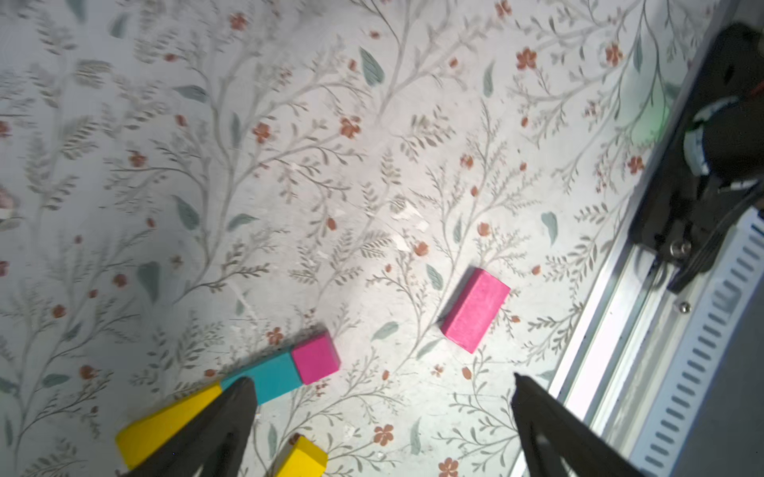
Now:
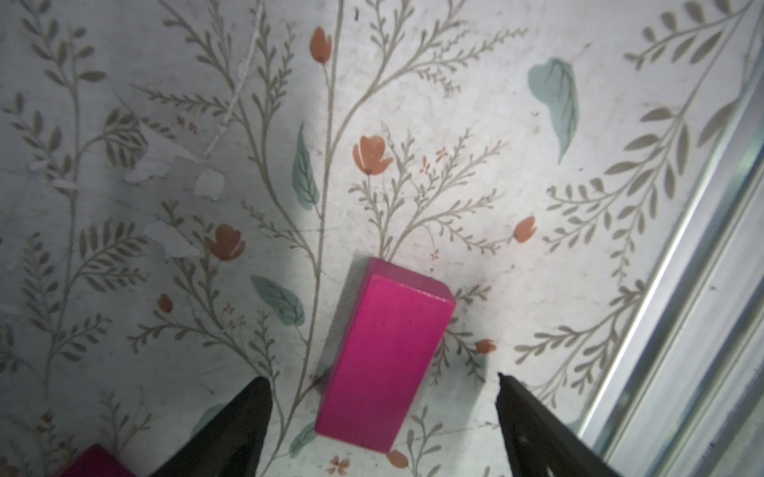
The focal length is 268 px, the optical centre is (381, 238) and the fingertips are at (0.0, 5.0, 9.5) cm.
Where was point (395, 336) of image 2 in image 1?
[481, 302]
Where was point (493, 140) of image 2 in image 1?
[527, 234]
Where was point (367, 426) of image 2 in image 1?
[465, 339]
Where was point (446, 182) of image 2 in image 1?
[508, 245]
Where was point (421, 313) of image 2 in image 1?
[493, 294]
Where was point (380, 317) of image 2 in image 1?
[477, 291]
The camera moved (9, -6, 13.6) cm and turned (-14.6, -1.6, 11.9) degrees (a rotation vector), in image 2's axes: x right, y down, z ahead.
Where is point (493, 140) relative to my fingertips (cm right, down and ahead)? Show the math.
Match in image 1: (527, 234)
Lens distortion: small
Corrected for the turn = (527, 234) rotated by (14.6, 1.6, -11.9) degrees = (533, 130)
Shift in x = 533 - 493 = 40 px
Pixels from centre = 533 - 381 = 152 px
Depth = (focal length * move right - pixels from centre * move ahead) / shift = (268 * 9 - 152 * 13.6) / 40 = (2412 - 2067.2) / 40 = 344.8 / 40 = 8.6 cm
Right of the camera: about 3.5 cm
Down from the camera: about -2.9 cm
From the fingertips = (right, down, depth) - fingertips = (3.5, -2.9, 8.6) - (0.0, 5.0, 9.5) = (3.5, -7.9, -0.9) cm
Between the fingers? no
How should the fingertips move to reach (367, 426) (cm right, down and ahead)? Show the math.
Match in image 1: (465, 339)
Lens distortion: small
Corrected for the turn = (465, 339) rotated by (14.6, 1.6, -11.9) degrees = (480, 248)
Shift in y = 248 - 426 = -178 px
Pixels from centre = 248 - 238 = 10 px
Depth = (focal length * move down - pixels from centre * move ahead) / shift = (268 * (-6) - 10 * 13.6) / (-178) = (-1608 - 136) / (-178) = -1744 / (-178) = 9.8 cm
Right of the camera: about -0.5 cm
Down from the camera: about 6.5 cm
From the fingertips = (right, down, depth) - fingertips = (-0.5, 6.5, 9.8) - (0.0, 5.0, 9.5) = (-0.5, 1.5, 0.3) cm
Between the fingers? maybe
